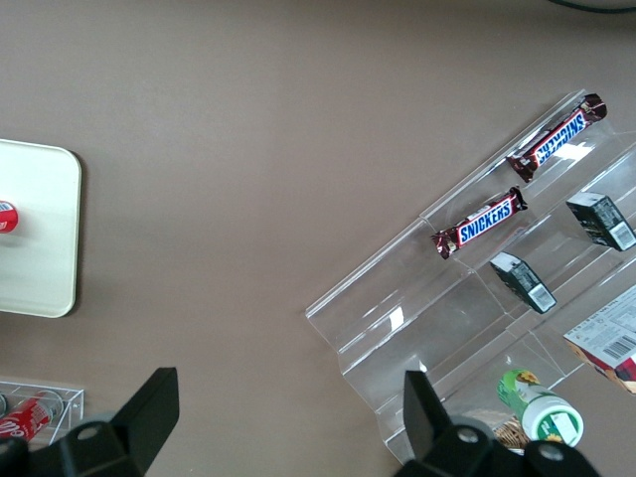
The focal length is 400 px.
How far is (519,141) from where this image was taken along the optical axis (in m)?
0.578

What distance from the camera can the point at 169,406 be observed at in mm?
131

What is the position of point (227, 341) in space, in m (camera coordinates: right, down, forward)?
(-0.154, 0.168, 0.626)

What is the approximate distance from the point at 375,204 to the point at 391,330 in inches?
7.51

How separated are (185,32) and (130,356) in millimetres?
498

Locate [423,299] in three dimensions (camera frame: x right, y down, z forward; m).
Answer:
(0.152, 0.098, 0.602)

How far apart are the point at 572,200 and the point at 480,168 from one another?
0.130m

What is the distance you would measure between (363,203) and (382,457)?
1.381ft

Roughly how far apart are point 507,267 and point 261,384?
410mm

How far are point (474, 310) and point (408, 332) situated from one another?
0.107 meters

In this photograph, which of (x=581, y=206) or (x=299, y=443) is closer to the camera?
(x=581, y=206)

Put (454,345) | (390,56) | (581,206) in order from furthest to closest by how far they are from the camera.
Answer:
(454,345) > (390,56) > (581,206)

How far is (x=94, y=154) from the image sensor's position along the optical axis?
23.32 inches

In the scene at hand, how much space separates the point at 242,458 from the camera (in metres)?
0.650

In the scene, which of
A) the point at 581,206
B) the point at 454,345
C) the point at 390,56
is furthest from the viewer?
the point at 454,345

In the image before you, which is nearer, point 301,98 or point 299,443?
point 301,98

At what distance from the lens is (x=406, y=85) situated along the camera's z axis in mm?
575

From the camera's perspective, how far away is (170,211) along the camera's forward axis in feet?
1.975

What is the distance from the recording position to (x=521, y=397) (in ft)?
1.415

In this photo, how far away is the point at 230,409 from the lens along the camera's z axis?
2.100ft

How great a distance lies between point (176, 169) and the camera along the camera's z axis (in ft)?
1.948

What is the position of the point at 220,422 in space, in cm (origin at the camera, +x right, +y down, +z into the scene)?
(-16.9, 30.4, 64.2)
